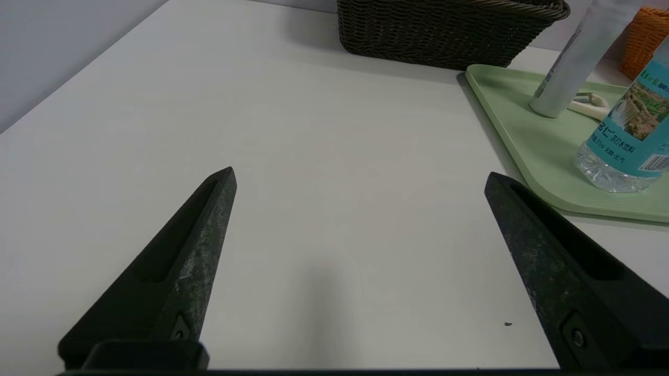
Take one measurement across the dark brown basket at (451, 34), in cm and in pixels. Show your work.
Physical size ≈ 24.5 cm
Opposite edges: (339, 34), (538, 34)
Apparent size = 538 - 339 = 199 px
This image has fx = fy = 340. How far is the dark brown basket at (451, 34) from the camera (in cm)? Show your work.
Depth = focal length * physical size / apparent size = 340 * 24.5 / 199 = 41.9 cm
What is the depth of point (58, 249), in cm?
19.0
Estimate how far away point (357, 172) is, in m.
0.278
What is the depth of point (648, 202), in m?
0.304
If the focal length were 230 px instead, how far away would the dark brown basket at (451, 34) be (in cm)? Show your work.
Depth = focal length * physical size / apparent size = 230 * 24.5 / 199 = 28.3 cm
